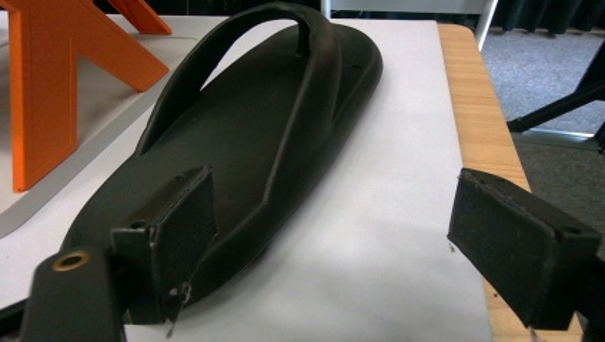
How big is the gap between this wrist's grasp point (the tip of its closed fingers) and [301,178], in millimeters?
40

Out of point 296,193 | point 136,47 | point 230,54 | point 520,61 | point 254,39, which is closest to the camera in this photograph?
point 296,193

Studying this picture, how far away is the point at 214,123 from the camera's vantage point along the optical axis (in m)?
0.19

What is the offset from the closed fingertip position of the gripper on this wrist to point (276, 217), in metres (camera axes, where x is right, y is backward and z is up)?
(-0.020, -0.027, -0.014)

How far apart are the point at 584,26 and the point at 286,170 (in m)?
2.25

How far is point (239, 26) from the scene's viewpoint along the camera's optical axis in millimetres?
205

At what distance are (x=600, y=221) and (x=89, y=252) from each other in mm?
1176

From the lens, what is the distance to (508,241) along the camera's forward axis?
2.88 inches

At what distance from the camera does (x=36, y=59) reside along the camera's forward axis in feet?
0.53

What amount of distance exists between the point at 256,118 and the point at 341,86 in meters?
0.06

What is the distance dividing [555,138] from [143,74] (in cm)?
129.0

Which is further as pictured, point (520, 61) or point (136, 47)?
point (520, 61)

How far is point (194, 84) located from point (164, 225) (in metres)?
0.15

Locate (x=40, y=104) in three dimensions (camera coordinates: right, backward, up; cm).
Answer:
(-14.2, -16.7, 3.6)

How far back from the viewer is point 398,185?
0.573 feet

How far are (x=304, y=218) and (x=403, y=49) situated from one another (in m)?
0.23

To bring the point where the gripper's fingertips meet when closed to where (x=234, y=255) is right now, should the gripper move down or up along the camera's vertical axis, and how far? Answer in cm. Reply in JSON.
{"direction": "down", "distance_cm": 2.8}

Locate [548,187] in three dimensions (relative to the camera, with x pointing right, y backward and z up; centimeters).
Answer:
(75.7, -94.5, -5.2)

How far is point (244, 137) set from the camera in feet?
0.59

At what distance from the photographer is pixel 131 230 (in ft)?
0.20

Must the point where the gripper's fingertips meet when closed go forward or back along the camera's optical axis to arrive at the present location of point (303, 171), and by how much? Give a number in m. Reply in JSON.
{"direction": "forward", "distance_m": 0.040}

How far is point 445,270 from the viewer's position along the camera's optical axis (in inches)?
5.40

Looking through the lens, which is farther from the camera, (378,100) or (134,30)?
(134,30)

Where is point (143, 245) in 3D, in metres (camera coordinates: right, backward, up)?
(-0.032, -0.063, -0.015)

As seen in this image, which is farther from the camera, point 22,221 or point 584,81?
point 584,81

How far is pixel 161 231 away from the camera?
0.07m

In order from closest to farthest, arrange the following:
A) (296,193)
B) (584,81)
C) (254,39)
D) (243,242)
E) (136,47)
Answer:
(243,242) < (296,193) < (136,47) < (254,39) < (584,81)
